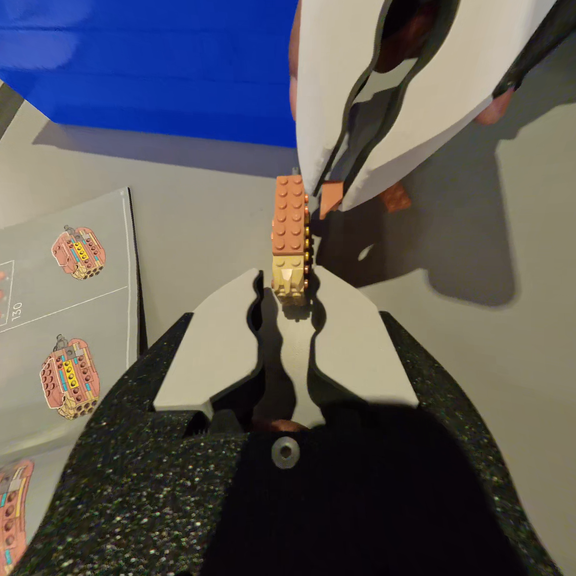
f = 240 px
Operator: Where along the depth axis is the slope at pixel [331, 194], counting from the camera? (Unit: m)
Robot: Its depth is about 0.094 m.
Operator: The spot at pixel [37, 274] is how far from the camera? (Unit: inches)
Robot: I'd say 7.3 in.
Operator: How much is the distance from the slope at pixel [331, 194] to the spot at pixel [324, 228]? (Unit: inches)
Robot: ~3.1 in
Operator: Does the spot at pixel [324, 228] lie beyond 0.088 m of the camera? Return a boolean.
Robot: True
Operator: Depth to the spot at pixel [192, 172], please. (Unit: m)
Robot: About 0.204 m from the camera.
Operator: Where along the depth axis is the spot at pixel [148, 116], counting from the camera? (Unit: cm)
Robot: The camera is 20.5 cm from the spot at pixel [148, 116].
